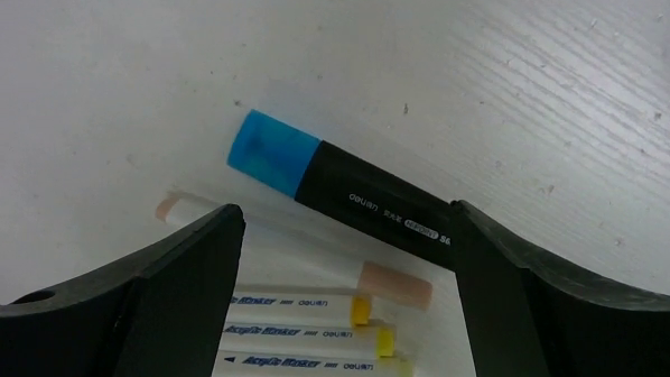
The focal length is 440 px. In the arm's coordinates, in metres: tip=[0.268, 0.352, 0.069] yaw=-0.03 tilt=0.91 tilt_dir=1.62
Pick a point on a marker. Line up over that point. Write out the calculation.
Marker: pixel (362, 342)
Going straight down, the gripper lands at: (354, 206)
Error right in the picture: about 0.001 m
Error up in the picture: about -0.058 m
Picture right, in the arm's axes = (cos(yaw), sin(yaw)) = (cos(-0.03), sin(-0.03)) = (1.000, -0.030)
Picture up, in the arm's axes = (-sin(yaw), cos(yaw)) = (0.030, 1.000)
Move = error right * picture right + error up * picture up = 0.001 * (1.000, -0.030) + (-0.058) * (0.030, 1.000) = (-0.001, -0.058) m
Goal = tip + move = (0.268, 0.352) + (-0.001, -0.058) = (0.267, 0.294) m
Distance to move = sqrt((-0.001)^2 + (-0.058)^2) = 0.058 m
Lined up before moving (within 0.02 m)? 0.058 >= 0.02, so no
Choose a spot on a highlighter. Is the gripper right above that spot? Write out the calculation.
Highlighter: pixel (299, 165)
Going straight down, the gripper lands at: (354, 206)
Error right in the picture: about -0.020 m
Error up in the picture: about 0.015 m
Picture right, in the arm's axes = (cos(yaw), sin(yaw)) = (cos(-0.03), sin(-0.03)) = (1.000, -0.030)
Picture up, in the arm's axes = (-sin(yaw), cos(yaw)) = (0.030, 1.000)
Move = error right * picture right + error up * picture up = -0.020 * (1.000, -0.030) + 0.015 * (0.030, 1.000) = (-0.020, 0.016) m
Goal = tip + move = (0.268, 0.352) + (-0.020, 0.016) = (0.248, 0.368) m
Distance to move = sqrt((-0.020)^2 + 0.016^2) = 0.026 m
Lined up (within 0.02 m)? 0.026 >= 0.02, so no
